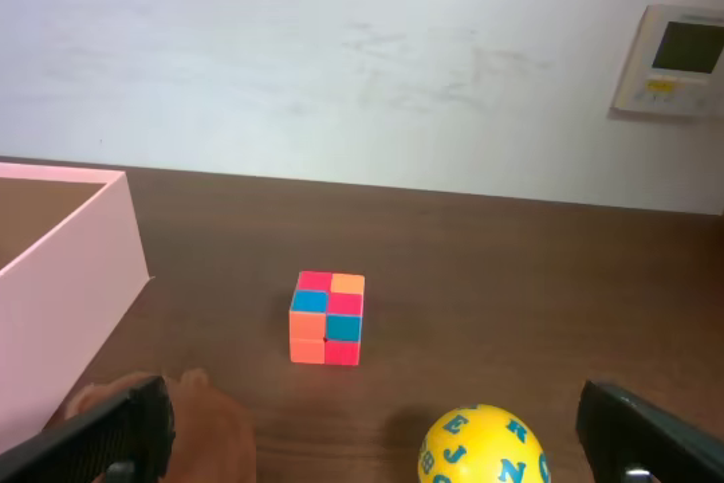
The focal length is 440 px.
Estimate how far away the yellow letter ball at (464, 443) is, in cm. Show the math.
Physical size ≈ 5.8 cm
Opposite edges: (423, 443), (539, 443)
Apparent size = 539 − 423 = 116 px
Depth = focal length × physical size / apparent size = 440 × 5.8 / 116 = 22.0 cm
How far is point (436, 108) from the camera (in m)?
0.575
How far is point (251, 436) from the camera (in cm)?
26.9
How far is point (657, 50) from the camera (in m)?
0.530
